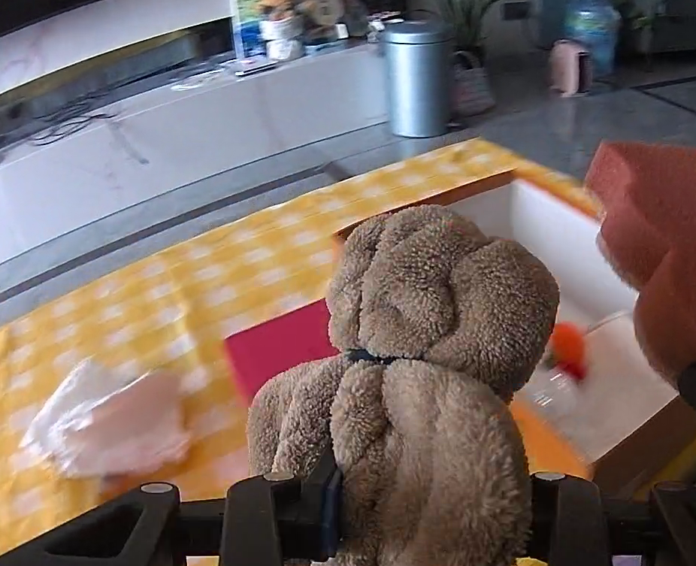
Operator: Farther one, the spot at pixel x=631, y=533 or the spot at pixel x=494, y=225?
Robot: the spot at pixel x=494, y=225
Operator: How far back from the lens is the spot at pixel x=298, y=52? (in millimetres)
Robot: approx. 1912 mm
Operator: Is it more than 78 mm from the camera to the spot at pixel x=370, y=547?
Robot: yes
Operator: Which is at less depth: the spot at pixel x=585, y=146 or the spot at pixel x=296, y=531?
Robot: the spot at pixel x=296, y=531
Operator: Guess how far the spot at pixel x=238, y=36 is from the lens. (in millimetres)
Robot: approx. 1909 mm
